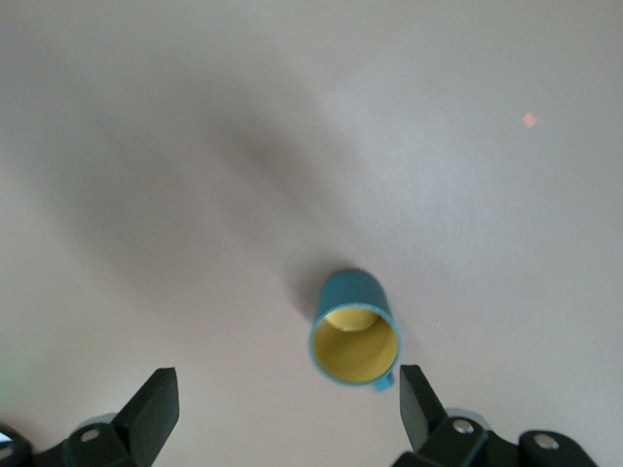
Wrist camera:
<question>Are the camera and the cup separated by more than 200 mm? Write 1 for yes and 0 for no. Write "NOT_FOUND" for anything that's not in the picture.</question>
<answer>1</answer>
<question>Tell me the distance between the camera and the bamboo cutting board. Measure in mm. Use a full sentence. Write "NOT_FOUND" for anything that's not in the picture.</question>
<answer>NOT_FOUND</answer>
